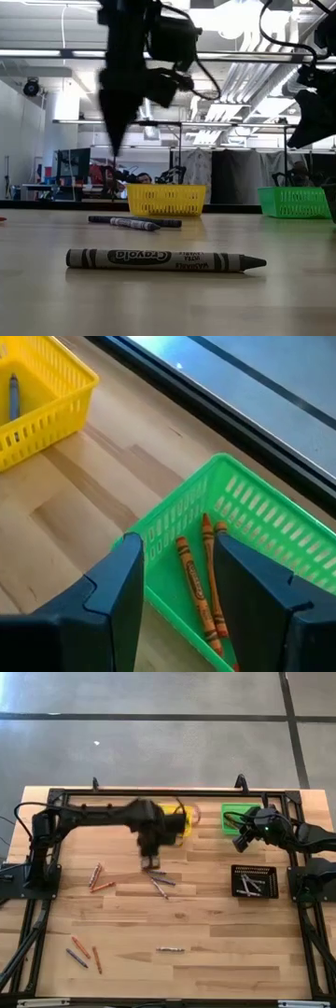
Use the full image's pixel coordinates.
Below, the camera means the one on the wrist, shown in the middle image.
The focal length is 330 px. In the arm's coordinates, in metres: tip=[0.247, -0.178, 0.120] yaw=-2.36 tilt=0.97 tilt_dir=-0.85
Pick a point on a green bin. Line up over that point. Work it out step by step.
Green bin: at (297, 552)
Going straight down, the gripper lands at: (159, 609)
Error right in the picture ≈ 0.101 m
Error up in the picture ≈ 0.049 m
Picture right, in the arm's axes = (cos(yaw), sin(yaw)) = (cos(-2.36), sin(-2.36)) = (-0.710, -0.704)
Picture up, in the arm's axes = (-sin(yaw), cos(yaw)) = (0.704, -0.710)
Move = error right × picture right + error up × picture up = 0.101 × (-0.710, -0.704) + 0.049 × (0.704, -0.710) = (-0.037, -0.106) m
New position = tip + move = (0.247, -0.178) + (-0.037, -0.106) = (0.210, -0.284) m
Distance to move = √((-0.037)² + (-0.106)²) = 0.112 m
Already lined up (within 0.02 m)? 0.112 ≥ 0.02, so no
